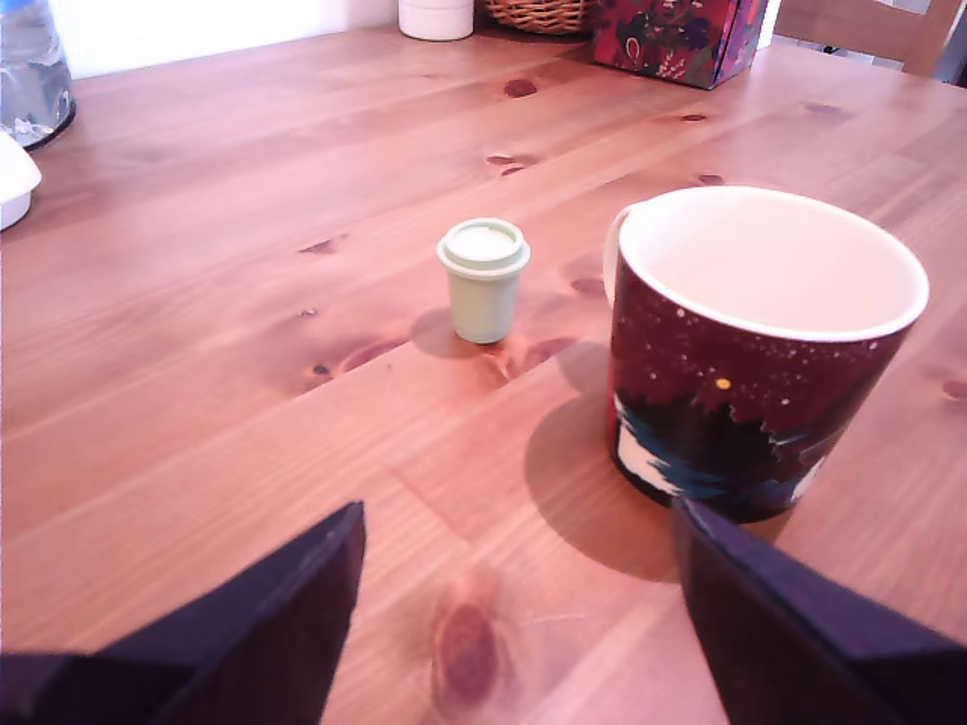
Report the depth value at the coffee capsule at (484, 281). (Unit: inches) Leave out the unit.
10.2
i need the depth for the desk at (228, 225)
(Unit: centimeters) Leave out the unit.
35.4
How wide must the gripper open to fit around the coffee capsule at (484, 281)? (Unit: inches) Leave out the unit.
1.2
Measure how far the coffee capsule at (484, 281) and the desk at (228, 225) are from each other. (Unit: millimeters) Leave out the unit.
168
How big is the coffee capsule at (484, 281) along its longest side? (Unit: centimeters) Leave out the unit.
5.0
